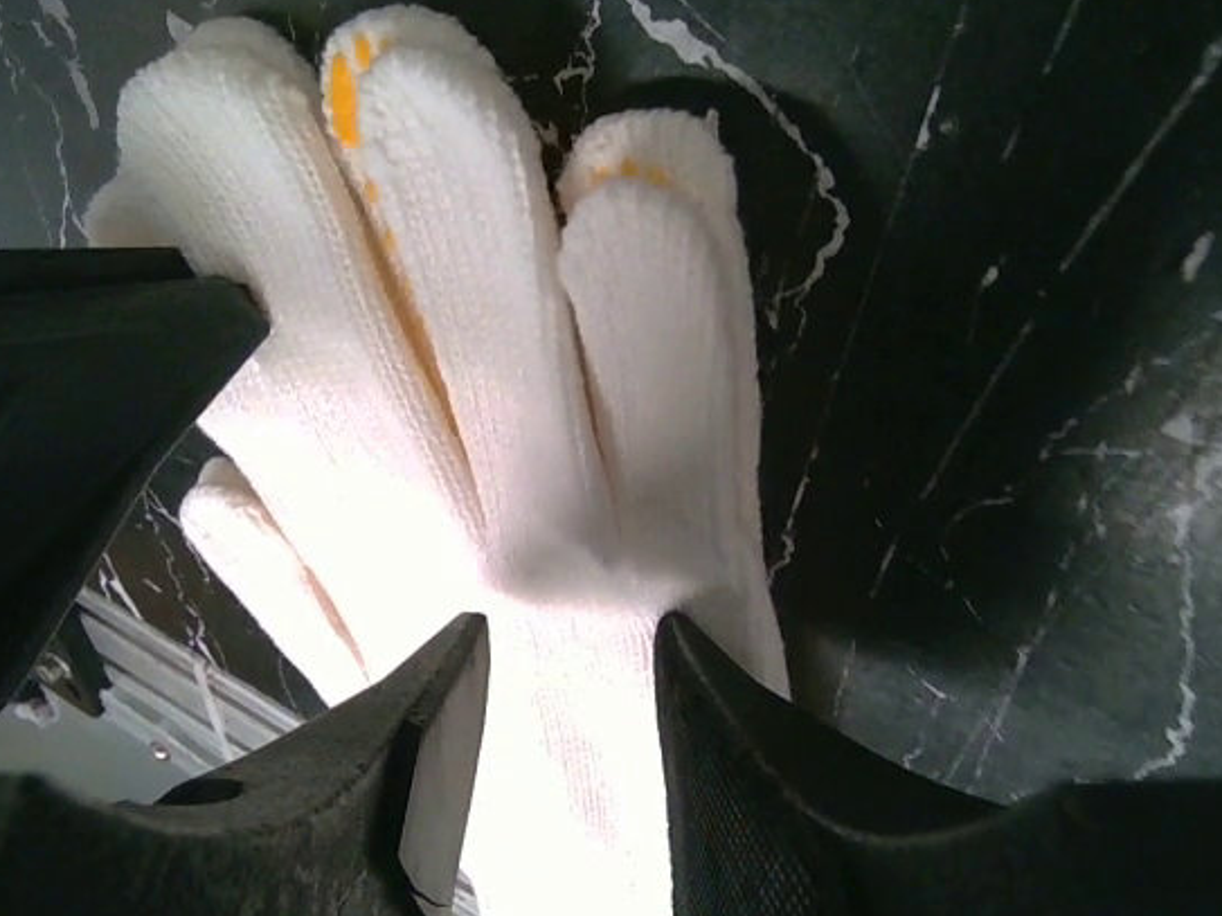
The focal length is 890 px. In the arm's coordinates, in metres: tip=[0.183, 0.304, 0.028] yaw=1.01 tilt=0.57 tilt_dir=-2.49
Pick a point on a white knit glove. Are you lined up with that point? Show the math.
White knit glove: at (491, 412)
Going straight down, the gripper lands at: (573, 632)
Gap right in the image ≈ -0.014 m
Gap up in the image ≈ 0.040 m
Image right, in the arm's axes = (cos(yaw), sin(yaw)) = (cos(1.01), sin(1.01)) = (0.532, 0.847)
Image up, in the arm's axes = (-sin(yaw), cos(yaw)) = (-0.847, 0.532)
Move = gap right * image right + gap up * image up = -0.014 * (0.532, 0.847) + 0.040 * (-0.847, 0.532) = (-0.041, 0.009) m
Goal = tip + move = (0.183, 0.304) + (-0.041, 0.009) = (0.142, 0.313) m
Distance to move = sqrt((-0.041)^2 + 0.009^2) = 0.042 m
Lined up (within 0.02 m)? 0.042 >= 0.02, so no
